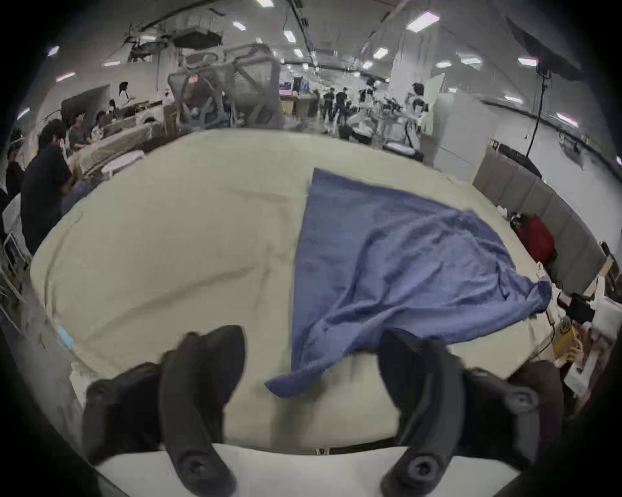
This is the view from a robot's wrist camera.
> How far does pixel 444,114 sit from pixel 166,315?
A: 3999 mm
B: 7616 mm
A: 3999 mm
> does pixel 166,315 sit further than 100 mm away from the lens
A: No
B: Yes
B: Yes
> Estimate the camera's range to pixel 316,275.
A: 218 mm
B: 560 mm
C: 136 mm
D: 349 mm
A: 218 mm
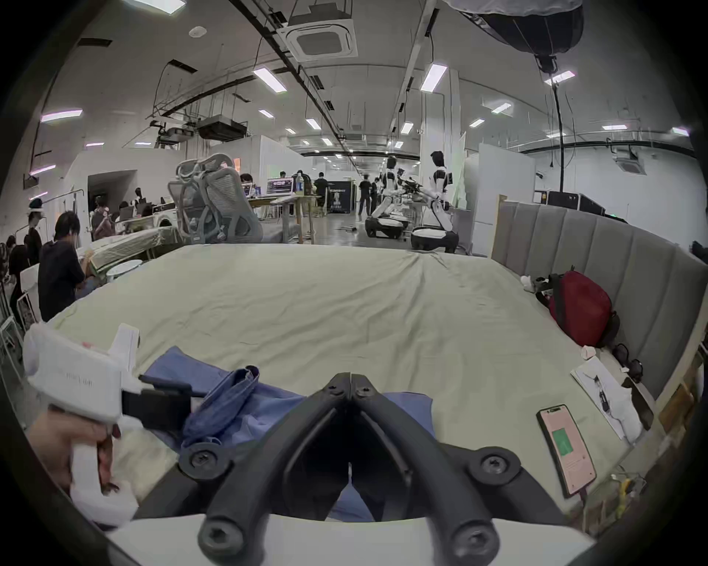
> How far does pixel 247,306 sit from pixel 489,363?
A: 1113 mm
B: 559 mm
B: 559 mm
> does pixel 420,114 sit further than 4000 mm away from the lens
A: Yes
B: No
A: Yes
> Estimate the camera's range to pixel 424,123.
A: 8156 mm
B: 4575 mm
B: 4575 mm
